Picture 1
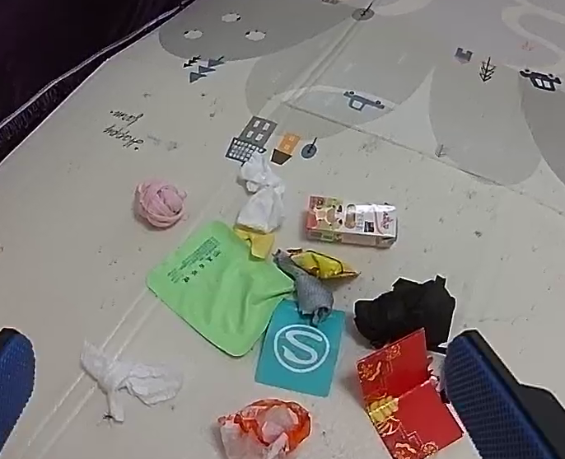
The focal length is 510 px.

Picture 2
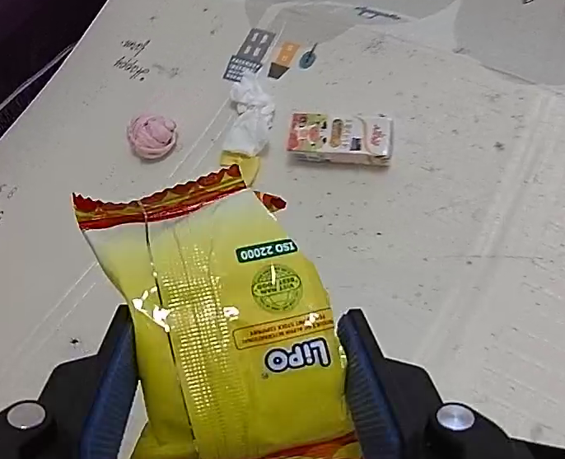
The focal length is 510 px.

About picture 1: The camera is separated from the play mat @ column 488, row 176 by 77.5 centimetres.
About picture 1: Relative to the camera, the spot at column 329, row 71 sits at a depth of 91.7 centimetres.
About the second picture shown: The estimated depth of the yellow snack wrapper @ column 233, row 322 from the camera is 10.9 centimetres.
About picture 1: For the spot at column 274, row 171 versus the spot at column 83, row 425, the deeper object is the spot at column 274, row 171.
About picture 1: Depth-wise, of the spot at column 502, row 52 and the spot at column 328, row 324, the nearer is the spot at column 328, row 324.
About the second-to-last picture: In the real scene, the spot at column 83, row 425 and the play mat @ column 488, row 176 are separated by 69.0 centimetres, point to point.
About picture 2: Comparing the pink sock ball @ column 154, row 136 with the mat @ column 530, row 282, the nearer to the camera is the mat.
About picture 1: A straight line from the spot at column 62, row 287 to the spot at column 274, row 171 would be 35.2 centimetres long.
